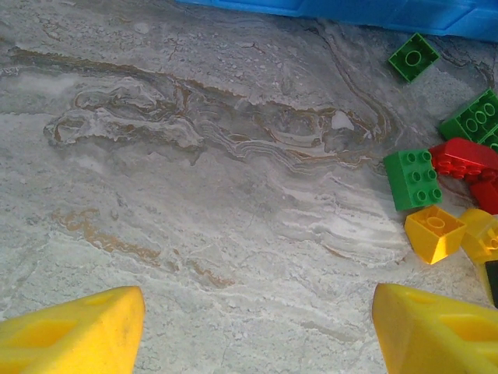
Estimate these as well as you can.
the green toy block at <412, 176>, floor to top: 2.4 centimetres.
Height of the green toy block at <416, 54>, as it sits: 2.7 centimetres.
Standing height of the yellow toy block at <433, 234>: 2.9 centimetres.
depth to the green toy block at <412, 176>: 24.5 centimetres.
